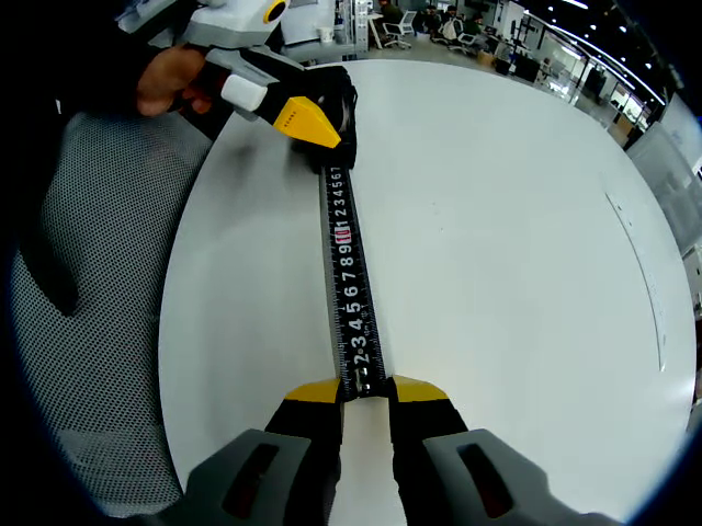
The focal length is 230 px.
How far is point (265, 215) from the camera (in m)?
0.178
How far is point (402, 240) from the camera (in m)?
0.164
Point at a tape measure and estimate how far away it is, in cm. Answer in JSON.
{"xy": [352, 315], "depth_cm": 12.3}
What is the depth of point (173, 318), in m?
0.142
